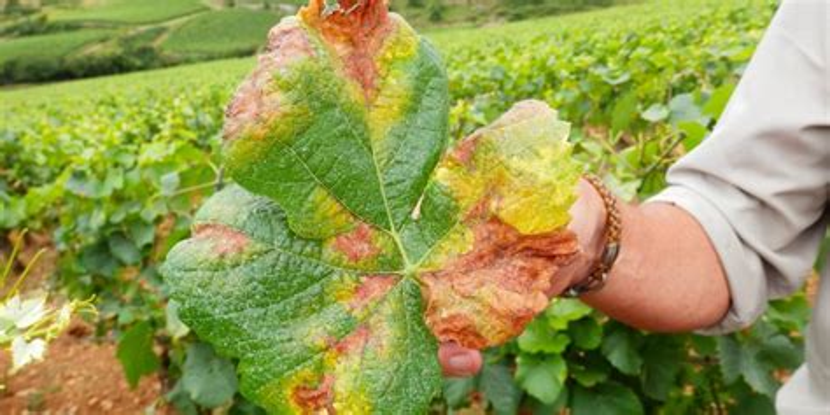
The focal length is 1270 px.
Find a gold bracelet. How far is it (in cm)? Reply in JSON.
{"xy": [610, 242], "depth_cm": 86.2}
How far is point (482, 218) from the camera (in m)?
0.602
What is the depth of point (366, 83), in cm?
59.0
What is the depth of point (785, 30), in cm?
96.2
